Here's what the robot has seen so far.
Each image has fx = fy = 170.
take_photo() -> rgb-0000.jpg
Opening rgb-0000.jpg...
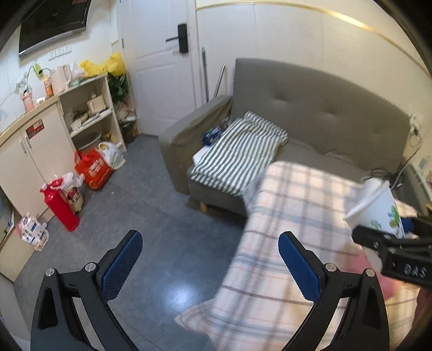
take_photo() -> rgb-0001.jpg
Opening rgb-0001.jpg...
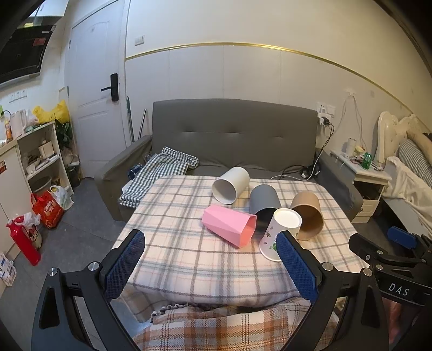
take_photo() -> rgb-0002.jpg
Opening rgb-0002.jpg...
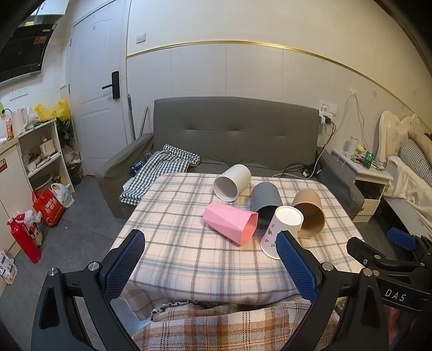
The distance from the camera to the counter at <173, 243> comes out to 30.5 cm.
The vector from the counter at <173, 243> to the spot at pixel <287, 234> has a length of 25.3 cm.
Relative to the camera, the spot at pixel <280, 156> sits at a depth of 101.6 cm.
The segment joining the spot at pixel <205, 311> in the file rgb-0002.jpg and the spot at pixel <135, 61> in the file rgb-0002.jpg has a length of 149.8 cm.
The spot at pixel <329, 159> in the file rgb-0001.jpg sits 87.3 cm from the camera.
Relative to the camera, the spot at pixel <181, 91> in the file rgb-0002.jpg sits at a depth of 104.4 cm.
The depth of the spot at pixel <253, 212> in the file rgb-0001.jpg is 32.5 cm.
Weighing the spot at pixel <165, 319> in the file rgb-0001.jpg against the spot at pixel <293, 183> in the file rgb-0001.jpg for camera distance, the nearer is the spot at pixel <165, 319> in the file rgb-0001.jpg.
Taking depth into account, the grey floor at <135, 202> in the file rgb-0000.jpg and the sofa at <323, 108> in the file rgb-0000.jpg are 123.5 cm apart.
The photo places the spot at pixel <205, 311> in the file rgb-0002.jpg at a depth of 19.2 cm.
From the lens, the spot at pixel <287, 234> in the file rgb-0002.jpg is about 9.9 cm away.
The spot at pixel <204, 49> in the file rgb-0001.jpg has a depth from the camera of 86.0 cm.
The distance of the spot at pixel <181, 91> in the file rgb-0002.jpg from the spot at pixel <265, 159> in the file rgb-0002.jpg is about 75.7 cm.
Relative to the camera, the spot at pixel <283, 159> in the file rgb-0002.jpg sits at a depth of 101.8 cm.
